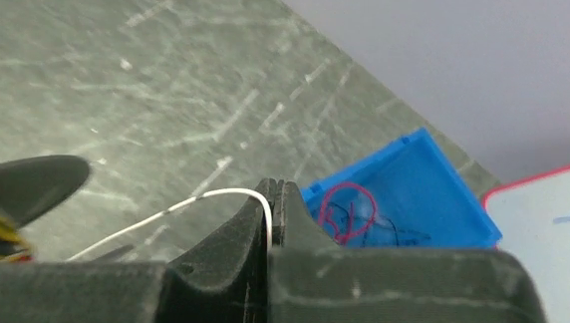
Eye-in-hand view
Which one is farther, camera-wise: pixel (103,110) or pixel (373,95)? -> Pixel (373,95).
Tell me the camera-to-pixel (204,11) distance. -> About 24.5 inches.
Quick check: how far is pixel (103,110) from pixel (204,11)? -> About 8.6 inches.
